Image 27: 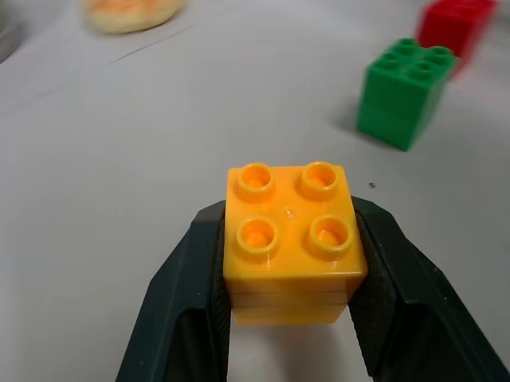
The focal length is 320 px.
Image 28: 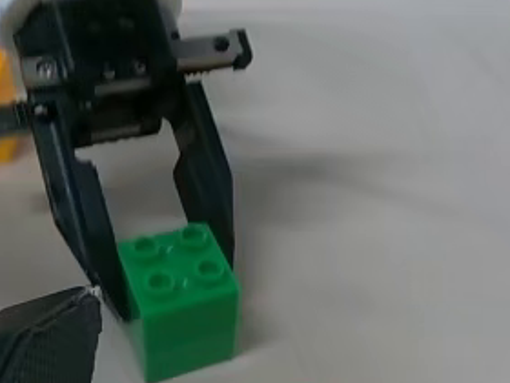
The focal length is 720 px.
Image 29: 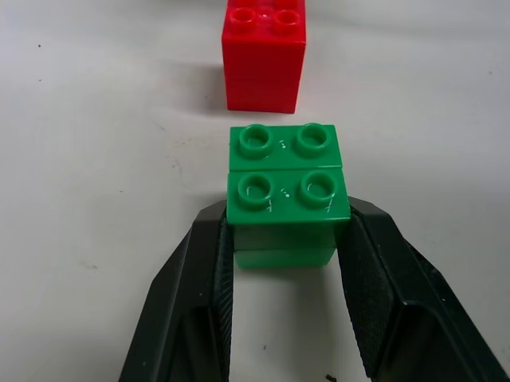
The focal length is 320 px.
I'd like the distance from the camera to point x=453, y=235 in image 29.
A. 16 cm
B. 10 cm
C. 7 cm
B. 10 cm
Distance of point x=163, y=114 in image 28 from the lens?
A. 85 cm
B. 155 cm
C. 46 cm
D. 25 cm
D. 25 cm
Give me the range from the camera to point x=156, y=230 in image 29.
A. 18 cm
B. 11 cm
B. 11 cm
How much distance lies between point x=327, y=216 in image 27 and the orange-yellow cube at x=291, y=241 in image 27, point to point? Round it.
1 cm.
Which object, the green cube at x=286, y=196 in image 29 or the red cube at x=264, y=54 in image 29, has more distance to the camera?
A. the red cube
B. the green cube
A. the red cube
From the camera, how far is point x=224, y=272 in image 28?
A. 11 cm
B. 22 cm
B. 22 cm
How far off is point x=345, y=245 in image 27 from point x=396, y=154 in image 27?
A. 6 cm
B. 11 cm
B. 11 cm
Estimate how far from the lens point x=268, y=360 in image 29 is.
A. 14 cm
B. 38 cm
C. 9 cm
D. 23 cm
C. 9 cm
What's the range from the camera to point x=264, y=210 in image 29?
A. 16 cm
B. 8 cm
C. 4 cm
B. 8 cm
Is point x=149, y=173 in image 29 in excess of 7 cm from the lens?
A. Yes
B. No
A. Yes
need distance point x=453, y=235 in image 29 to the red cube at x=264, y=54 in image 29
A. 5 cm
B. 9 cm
B. 9 cm
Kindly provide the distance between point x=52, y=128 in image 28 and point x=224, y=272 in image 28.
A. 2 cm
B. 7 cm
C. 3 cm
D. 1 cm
B. 7 cm
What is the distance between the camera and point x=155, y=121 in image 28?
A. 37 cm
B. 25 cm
B. 25 cm
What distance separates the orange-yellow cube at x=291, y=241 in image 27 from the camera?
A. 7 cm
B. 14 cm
A. 7 cm
